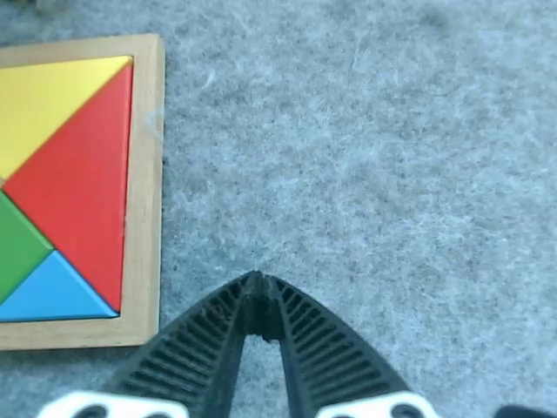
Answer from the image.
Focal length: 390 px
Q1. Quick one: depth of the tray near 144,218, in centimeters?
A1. 13.7 cm.

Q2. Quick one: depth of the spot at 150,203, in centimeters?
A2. 13.8 cm.

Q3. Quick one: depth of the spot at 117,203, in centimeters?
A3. 13.9 cm.

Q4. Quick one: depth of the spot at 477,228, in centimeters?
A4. 13.7 cm.

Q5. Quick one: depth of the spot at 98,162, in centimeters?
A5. 14.3 cm.

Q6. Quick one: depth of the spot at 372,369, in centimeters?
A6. 8.6 cm.

